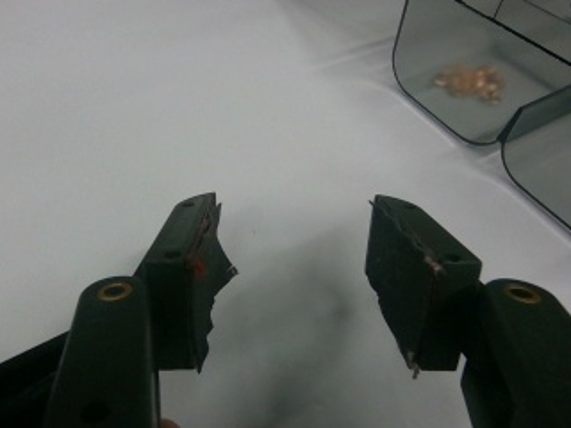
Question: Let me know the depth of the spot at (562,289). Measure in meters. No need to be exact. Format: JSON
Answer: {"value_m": 0.12}

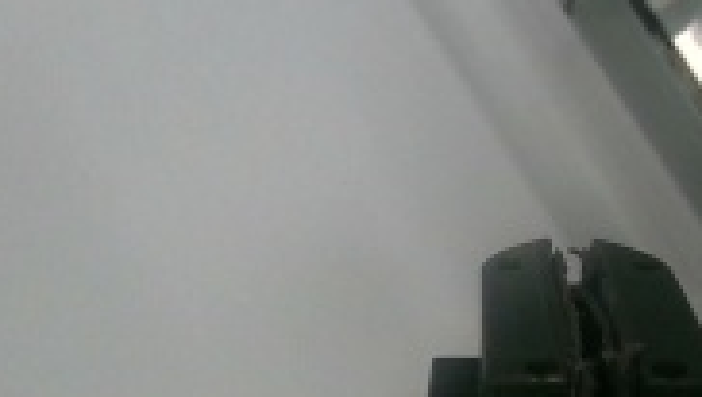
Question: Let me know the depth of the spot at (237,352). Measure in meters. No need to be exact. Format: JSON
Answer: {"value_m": 0.16}

